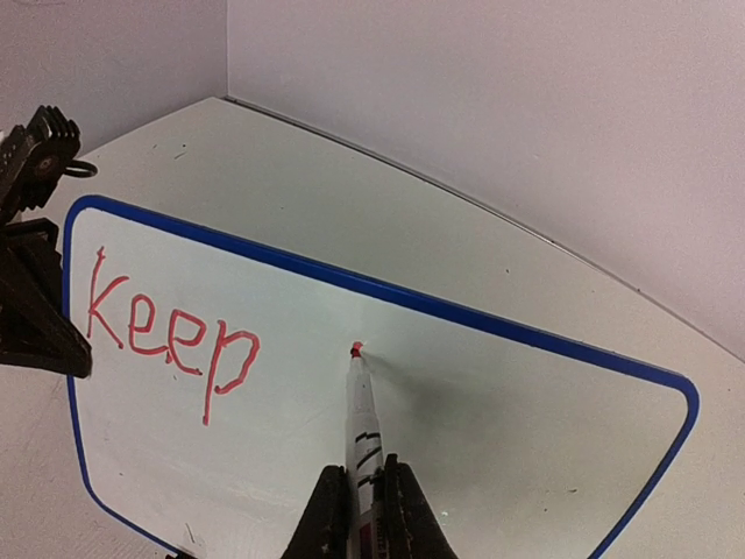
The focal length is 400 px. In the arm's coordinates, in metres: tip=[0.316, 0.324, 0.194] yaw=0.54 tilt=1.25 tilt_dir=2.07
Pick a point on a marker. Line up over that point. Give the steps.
Marker: pixel (368, 544)
Spot straight below the gripper: (373, 481)
Offset right in the picture ≈ -0.003 m
Offset up in the picture ≈ -0.019 m
Picture right, in the arm's axes = (cos(yaw), sin(yaw)) = (cos(0.54), sin(0.54)) = (0.858, 0.514)
Picture up, in the arm's axes = (-sin(yaw), cos(yaw)) = (-0.514, 0.858)
Move = offset right * picture right + offset up * picture up = -0.003 * (0.858, 0.514) + (-0.019) * (-0.514, 0.858) = (0.007, -0.018) m
Target = tip + move = (0.316, 0.324) + (0.007, -0.018) = (0.323, 0.306) m
Length of the move = sqrt(0.007^2 + (-0.018)^2) = 0.019 m
Lined up to begin with (within 0.02 m)? 0.019 < 0.02, so yes
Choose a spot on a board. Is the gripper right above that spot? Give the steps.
Board: pixel (211, 408)
Spot straight below the gripper: (373, 481)
Offset right in the picture ≈ -0.062 m
Offset up in the picture ≈ 0.044 m
Picture right, in the arm's axes = (cos(yaw), sin(yaw)) = (cos(0.54), sin(0.54)) = (0.858, 0.514)
Picture up, in the arm's axes = (-sin(yaw), cos(yaw)) = (-0.514, 0.858)
Move = offset right * picture right + offset up * picture up = -0.062 * (0.858, 0.514) + 0.044 * (-0.514, 0.858) = (-0.076, 0.006) m
Target = tip + move = (0.316, 0.324) + (-0.076, 0.006) = (0.240, 0.330) m
Length of the move = sqrt((-0.076)^2 + 0.006^2) = 0.076 m
Lined up (within 0.02 m)? 0.076 >= 0.02, so no
